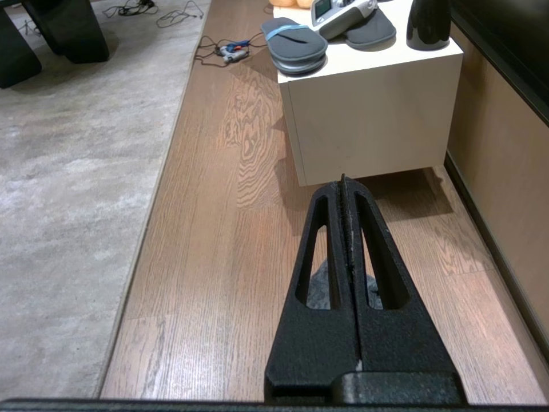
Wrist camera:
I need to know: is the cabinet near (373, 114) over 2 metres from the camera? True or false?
false
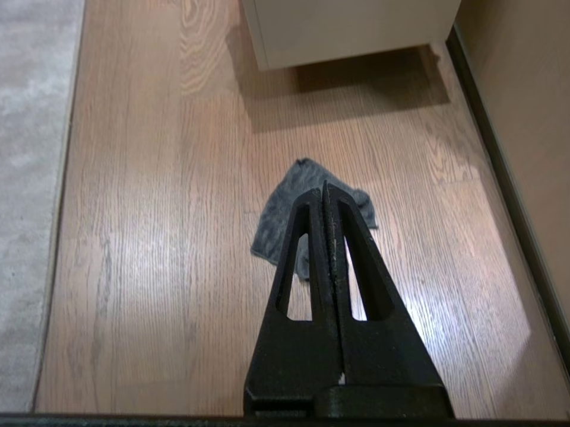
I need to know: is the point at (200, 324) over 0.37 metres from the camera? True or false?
true
